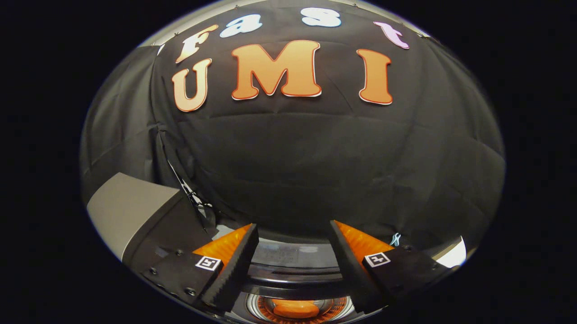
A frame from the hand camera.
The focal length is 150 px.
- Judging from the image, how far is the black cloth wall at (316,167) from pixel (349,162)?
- 15 centimetres
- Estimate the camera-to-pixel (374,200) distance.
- 67 centimetres
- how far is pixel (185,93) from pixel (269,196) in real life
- 79 centimetres
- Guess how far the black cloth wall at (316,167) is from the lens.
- 63 centimetres
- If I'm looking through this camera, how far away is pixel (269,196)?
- 73 centimetres
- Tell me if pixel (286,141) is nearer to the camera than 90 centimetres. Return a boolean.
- true
